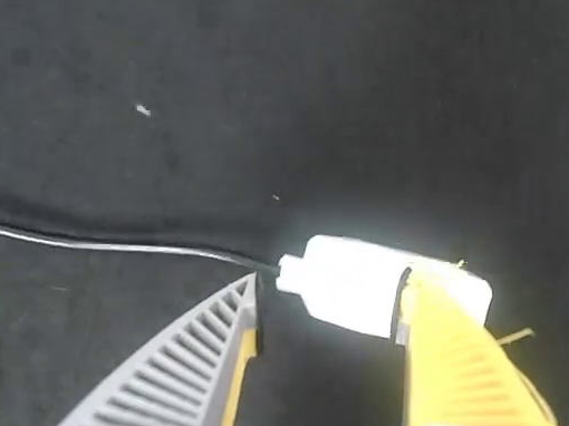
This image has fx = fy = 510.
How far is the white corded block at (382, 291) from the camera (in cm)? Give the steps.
Physical size ~ 2.5 cm
Endpoints: (372, 335), (393, 248)
Size in the image = sqrt((393 - 372)**2 + (335 - 248)**2) = 89 px
Depth = focal length * physical size / size in the image = 510 * 2.5 / 89 = 14.3 cm
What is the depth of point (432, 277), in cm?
12.7
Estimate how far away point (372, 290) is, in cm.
13.8
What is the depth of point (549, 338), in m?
0.175
